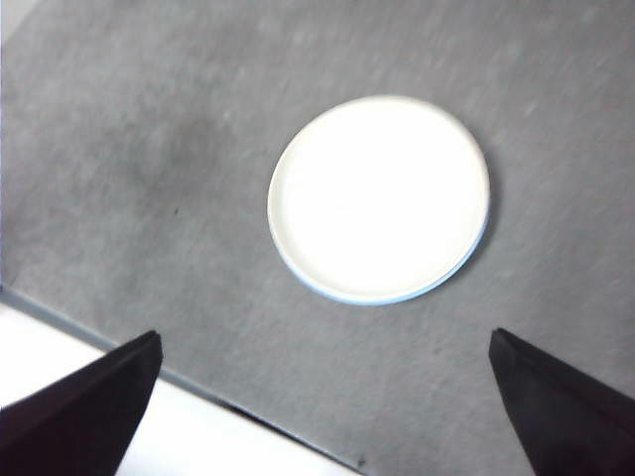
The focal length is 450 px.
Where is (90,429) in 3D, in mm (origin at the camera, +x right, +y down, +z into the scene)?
(-48, 40, 92)

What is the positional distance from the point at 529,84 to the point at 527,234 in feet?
0.536

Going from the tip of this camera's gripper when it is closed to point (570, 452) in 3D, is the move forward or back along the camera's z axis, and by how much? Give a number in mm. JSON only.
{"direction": "back", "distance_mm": 34}

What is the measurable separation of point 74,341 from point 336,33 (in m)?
0.456

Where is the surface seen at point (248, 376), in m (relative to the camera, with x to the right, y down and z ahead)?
(-0.070, 0.127, 0.406)

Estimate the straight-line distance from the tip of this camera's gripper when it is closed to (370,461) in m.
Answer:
0.276

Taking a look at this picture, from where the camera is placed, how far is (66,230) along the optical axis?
0.529m

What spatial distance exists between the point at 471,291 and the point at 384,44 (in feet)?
1.009

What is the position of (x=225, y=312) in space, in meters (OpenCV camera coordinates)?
(-0.097, 0.075, 0.436)

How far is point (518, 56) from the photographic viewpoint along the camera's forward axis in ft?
1.533

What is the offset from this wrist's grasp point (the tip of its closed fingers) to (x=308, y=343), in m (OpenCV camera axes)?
(-0.017, 0.067, 0.280)

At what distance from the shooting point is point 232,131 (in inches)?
20.60

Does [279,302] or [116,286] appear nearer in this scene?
[279,302]

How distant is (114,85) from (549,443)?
660 millimetres

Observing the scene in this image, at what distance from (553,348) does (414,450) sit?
13.4cm

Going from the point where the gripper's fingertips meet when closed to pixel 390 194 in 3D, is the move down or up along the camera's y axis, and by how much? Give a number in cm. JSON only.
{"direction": "up", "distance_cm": 7.1}

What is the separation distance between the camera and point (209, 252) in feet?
1.532

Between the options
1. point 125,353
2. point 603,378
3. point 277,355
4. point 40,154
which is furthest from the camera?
point 40,154

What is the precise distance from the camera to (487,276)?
387mm

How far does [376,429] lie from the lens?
1.185ft

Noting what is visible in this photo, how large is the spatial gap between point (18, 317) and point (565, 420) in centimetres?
56.1

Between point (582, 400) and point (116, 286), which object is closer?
point (582, 400)

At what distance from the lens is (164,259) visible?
18.82 inches

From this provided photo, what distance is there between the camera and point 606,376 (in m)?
0.335

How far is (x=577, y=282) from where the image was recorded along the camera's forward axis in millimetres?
366

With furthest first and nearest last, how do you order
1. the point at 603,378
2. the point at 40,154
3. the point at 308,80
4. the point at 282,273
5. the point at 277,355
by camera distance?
the point at 40,154, the point at 308,80, the point at 282,273, the point at 277,355, the point at 603,378

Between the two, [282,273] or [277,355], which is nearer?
[277,355]
